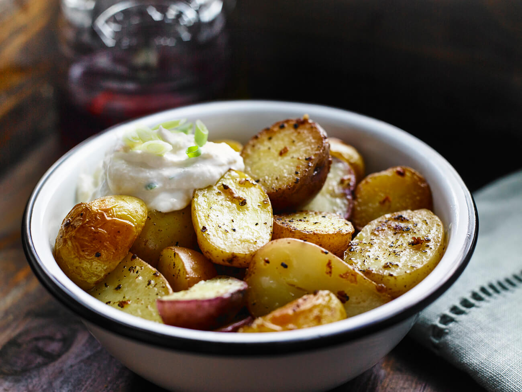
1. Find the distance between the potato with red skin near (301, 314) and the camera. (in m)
0.271 m
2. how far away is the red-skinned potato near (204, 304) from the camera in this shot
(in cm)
27.0 cm
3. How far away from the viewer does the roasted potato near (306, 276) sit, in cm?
29.2 cm
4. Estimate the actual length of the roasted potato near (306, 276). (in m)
0.051 m
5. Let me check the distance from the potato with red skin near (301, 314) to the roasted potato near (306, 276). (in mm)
24 mm
